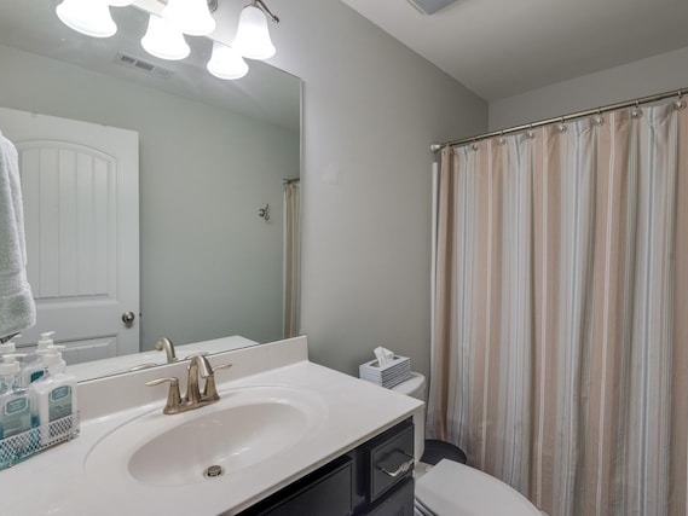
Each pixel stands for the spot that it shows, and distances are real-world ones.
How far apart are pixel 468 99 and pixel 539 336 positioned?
4.92ft

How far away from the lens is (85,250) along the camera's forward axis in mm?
899

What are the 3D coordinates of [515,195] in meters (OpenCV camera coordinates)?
(0.82, -0.30, 1.69)

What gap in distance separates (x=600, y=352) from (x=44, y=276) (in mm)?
1928

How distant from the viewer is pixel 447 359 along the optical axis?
76.6 inches

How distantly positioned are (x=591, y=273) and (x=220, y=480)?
1.60m

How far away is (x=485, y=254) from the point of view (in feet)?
5.82

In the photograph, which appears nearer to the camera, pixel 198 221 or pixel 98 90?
pixel 98 90

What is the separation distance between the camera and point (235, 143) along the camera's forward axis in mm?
1188

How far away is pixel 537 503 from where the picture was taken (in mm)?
1612

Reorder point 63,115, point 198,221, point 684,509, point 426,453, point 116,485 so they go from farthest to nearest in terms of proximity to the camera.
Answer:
point 426,453 → point 684,509 → point 198,221 → point 63,115 → point 116,485

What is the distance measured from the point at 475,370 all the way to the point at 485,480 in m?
0.55

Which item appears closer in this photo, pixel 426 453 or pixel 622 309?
pixel 622 309

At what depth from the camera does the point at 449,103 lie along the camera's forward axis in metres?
2.06

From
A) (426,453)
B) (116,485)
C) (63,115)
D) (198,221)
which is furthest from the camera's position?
(426,453)

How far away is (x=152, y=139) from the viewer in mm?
1016

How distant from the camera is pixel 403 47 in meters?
1.74

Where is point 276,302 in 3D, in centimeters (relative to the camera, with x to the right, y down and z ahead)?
(-25, 16, 129)

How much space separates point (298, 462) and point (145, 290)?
662 mm

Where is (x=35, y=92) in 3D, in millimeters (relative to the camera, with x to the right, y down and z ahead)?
(-740, -397, 829)

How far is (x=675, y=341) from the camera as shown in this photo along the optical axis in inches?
52.5

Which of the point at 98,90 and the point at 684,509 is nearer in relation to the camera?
the point at 98,90

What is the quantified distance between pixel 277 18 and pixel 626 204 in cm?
150
